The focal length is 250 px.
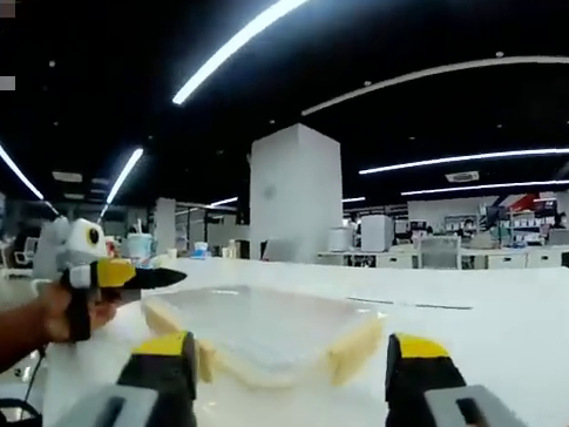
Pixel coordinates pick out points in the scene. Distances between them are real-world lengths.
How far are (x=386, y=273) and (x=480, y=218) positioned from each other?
6.016 m

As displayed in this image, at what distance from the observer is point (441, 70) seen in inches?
77.21

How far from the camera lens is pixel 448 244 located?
74.54 inches

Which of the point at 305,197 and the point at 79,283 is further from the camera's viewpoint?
the point at 305,197

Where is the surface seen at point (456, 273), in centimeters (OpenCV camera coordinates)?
(63.5, 21.1, 72.9)

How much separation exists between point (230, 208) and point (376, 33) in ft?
14.358

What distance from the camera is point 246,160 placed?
15.298ft

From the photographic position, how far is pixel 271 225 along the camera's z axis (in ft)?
11.686

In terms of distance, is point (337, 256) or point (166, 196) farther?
point (166, 196)

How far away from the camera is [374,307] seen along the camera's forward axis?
1.445 ft

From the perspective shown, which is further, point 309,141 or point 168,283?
point 309,141

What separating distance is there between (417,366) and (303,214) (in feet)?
10.455

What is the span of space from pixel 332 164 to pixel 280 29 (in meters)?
2.370

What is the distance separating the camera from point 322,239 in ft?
11.222

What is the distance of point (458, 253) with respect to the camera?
1.807 metres

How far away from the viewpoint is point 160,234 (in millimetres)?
5419

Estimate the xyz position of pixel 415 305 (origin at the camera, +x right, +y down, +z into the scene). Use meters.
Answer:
(0.262, 0.180, 0.418)

